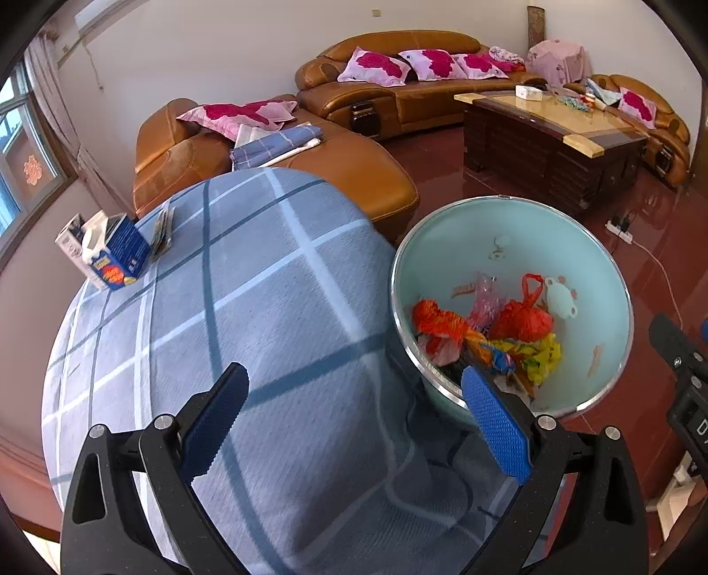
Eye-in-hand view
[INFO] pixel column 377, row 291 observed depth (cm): 19.0
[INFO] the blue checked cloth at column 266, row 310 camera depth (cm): 19.7
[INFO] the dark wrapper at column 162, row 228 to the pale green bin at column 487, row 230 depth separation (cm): 5.4
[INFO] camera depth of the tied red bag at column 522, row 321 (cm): 26.6
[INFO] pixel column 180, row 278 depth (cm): 26.1
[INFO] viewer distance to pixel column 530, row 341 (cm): 25.7
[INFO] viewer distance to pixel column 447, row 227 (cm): 25.5
